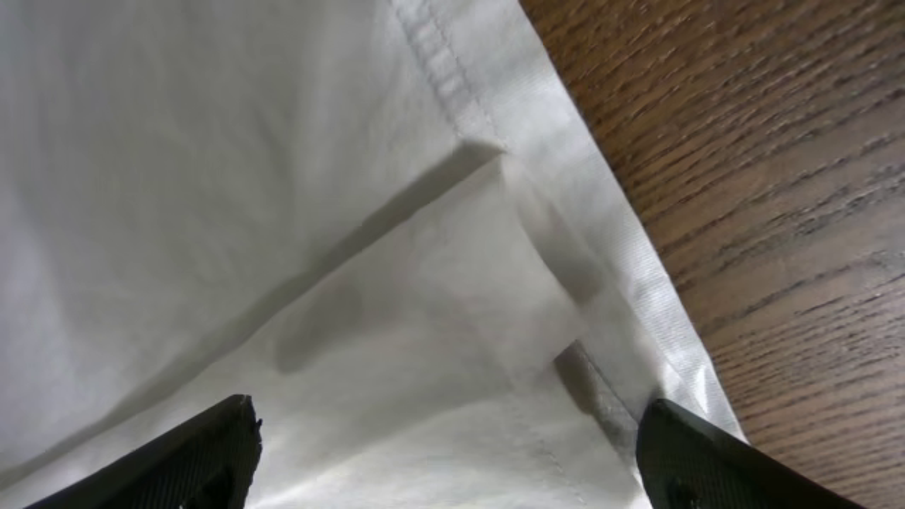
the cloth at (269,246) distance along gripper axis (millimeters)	32
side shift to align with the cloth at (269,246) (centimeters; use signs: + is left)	4.4
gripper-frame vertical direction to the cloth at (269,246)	up
